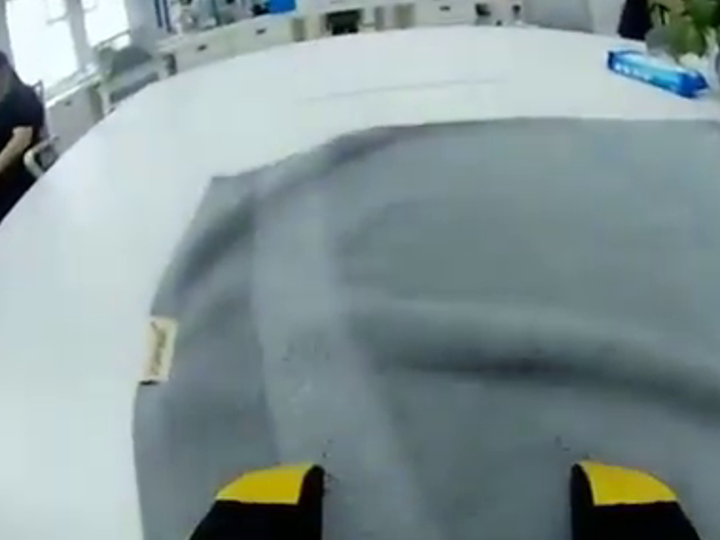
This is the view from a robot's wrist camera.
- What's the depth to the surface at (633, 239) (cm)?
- Close to 18.8 centimeters.
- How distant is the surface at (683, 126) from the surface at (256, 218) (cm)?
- Just about 44.4 centimeters.
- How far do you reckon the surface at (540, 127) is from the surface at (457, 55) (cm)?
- Somewhere around 35.3 centimeters.
